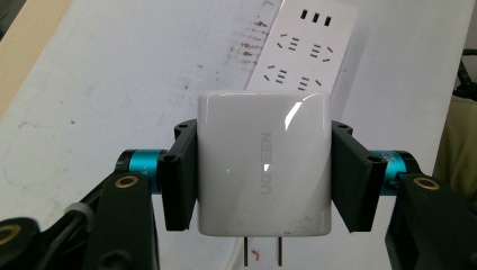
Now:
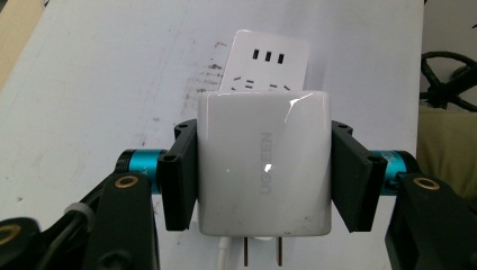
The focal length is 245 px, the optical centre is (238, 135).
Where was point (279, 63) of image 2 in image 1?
[325, 25]
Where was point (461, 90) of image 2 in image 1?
out of view
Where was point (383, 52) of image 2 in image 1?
[427, 29]
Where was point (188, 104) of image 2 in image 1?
[231, 56]
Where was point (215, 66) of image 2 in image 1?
[261, 24]
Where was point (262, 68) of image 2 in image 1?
[309, 28]
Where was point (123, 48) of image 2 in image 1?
out of view
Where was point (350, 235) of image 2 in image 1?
hidden
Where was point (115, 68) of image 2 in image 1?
[165, 14]
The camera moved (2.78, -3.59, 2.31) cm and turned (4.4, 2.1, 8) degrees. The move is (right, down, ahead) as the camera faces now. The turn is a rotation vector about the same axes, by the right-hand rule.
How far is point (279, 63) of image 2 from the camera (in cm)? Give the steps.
In image 1: (325, 25)
Lens distortion: small
With the camera's turn undone = (325, 25) rotated by (-4.4, -2.1, -8) degrees = (298, 38)
Parallax in y = 38 - 63 = -25 px
Pixels from centre = 38 - 135 = -97 px
Depth = (focal length * move down - pixels from centre * move ahead) / parallax = (245 * (-3.59) - (-97) * 2.31) / (-25) = (-879.55 - (-224.07)) / (-25) = -655.48 / (-25) = 26.2 cm
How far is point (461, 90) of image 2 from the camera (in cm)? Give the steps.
In image 1: out of view, so can't triangulate
Estimated depth ≈ 77.4 cm
